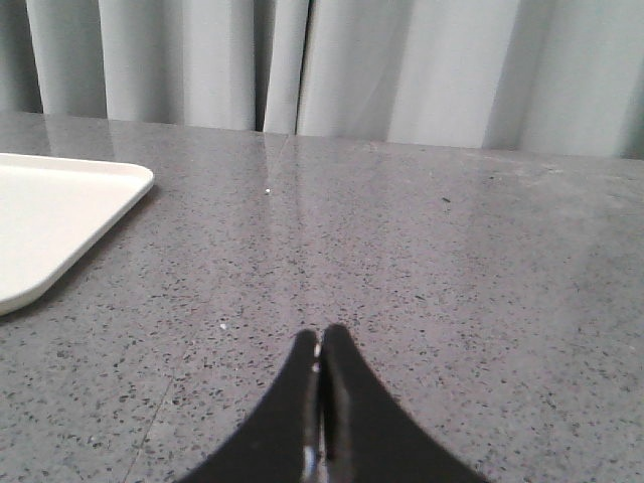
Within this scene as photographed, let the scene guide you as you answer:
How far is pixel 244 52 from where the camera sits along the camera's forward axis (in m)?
0.593

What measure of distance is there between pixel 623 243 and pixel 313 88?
1.216ft

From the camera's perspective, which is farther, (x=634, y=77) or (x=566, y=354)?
(x=634, y=77)

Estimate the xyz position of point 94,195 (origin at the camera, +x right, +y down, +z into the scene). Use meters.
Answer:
(-0.181, -0.028, 0.401)

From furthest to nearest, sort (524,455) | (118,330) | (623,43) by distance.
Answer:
(623,43) > (118,330) > (524,455)

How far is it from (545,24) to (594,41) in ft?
0.198

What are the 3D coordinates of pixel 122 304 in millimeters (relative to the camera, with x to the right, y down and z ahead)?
(-109, 41, 276)

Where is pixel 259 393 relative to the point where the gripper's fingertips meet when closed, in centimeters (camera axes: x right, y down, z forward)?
(-3.0, 4.1, 10.6)

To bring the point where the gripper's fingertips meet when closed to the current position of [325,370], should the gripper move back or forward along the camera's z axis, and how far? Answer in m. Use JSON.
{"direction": "back", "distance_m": 0.025}

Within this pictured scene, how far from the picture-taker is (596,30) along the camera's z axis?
0.588 m

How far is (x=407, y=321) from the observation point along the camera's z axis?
10.98 inches

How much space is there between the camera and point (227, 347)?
9.79 inches

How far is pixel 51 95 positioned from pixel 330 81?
1.171 ft

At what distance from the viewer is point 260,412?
0.258 feet

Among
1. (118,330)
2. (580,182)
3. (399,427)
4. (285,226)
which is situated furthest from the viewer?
(580,182)

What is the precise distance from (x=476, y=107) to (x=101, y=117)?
0.491 meters

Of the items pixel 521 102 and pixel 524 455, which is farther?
pixel 521 102

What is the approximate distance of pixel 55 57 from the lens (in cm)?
62.3

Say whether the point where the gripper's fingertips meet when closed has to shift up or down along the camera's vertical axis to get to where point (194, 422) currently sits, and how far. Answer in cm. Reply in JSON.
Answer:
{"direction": "down", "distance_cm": 4.7}

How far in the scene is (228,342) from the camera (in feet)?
0.830

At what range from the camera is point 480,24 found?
0.575 m

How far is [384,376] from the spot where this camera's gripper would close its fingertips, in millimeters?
130

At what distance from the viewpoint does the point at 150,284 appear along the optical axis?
29.6 cm

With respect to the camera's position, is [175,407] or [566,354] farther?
[566,354]

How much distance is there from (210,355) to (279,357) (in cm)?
3.3

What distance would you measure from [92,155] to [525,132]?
1.723 feet

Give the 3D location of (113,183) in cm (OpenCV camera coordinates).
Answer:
(-17.6, -4.0, 42.7)
